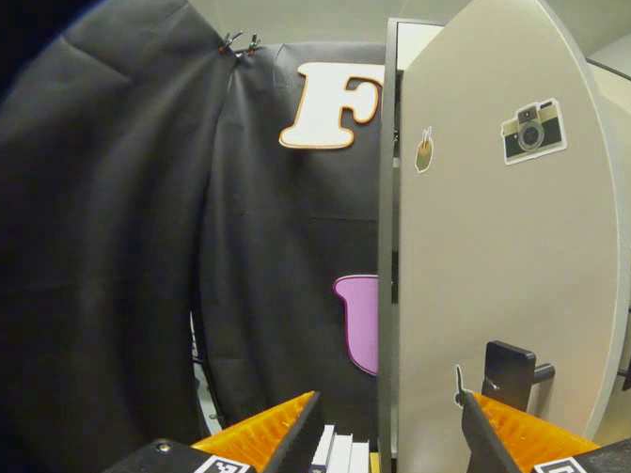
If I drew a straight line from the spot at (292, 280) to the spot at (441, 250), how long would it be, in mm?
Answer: 505 mm
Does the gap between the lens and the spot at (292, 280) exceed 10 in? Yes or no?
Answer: yes
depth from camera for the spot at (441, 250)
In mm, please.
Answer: 236 mm
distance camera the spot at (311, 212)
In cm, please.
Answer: 70.2 cm
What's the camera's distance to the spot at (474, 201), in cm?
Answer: 19.4 cm
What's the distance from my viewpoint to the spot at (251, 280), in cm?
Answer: 70.8 cm
